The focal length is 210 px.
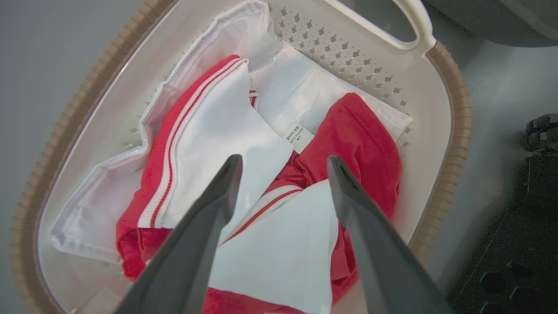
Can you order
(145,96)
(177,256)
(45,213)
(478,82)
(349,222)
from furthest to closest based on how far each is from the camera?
(478,82) > (145,96) > (45,213) > (349,222) > (177,256)

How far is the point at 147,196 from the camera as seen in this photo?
0.172m

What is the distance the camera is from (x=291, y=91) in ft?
0.753

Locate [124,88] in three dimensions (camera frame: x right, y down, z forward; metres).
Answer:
(-0.118, -0.058, 0.156)

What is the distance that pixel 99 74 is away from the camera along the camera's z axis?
137 mm

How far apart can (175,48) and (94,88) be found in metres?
0.069

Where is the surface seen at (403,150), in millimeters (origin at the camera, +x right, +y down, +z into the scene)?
(106, -13, 182)

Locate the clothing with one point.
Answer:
(209,126)

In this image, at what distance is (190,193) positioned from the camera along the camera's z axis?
18.8 centimetres

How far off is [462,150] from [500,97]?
333mm

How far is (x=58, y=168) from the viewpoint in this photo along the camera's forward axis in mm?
136

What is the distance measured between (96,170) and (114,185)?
0.068ft

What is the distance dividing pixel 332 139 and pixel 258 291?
0.455 feet

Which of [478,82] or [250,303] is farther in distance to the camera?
[478,82]

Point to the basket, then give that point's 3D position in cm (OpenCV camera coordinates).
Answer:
(453, 131), at (12.1, -2.4, 14.4)

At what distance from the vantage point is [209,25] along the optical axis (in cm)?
18.3

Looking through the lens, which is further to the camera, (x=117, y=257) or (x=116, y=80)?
(x=117, y=257)

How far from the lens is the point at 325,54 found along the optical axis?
20.7 centimetres

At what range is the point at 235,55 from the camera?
7.97 inches
